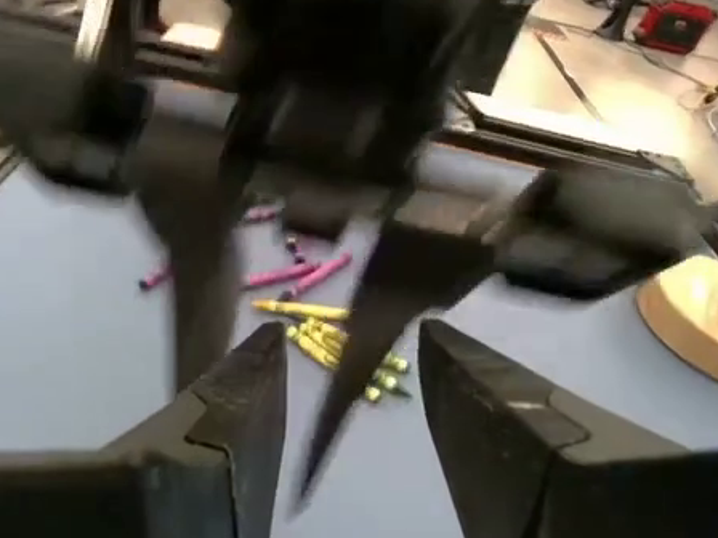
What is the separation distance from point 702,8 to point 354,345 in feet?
18.32

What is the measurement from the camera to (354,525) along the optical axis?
11.34 inches

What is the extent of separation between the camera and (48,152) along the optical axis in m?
0.13

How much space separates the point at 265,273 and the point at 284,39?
0.31 metres

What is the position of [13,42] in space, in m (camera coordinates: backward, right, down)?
(-0.116, -0.083, -0.055)

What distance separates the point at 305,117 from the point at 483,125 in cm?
60.7

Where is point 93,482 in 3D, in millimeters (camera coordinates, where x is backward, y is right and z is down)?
(-33, -18, 14)

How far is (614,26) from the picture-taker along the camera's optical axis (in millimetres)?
4689

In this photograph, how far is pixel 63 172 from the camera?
0.454 ft

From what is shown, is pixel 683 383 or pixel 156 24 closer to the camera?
pixel 683 383

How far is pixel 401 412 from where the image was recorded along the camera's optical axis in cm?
35.2

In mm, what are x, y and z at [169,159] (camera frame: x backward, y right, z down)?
(-122, -46, -27)

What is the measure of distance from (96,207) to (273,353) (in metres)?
0.40

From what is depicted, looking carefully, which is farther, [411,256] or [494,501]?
[411,256]

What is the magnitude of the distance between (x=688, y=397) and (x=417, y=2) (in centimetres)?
44.1

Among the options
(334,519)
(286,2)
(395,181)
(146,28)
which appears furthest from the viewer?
(146,28)

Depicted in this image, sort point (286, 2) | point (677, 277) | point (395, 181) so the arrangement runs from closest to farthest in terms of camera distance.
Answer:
point (286, 2), point (395, 181), point (677, 277)

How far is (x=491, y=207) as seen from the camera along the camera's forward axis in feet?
0.45

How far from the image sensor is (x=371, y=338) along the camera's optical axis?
12.5 cm

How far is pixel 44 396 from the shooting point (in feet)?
0.94

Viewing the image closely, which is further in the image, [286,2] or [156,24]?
[156,24]

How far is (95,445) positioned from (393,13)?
276 millimetres

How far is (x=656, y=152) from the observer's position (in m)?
0.75
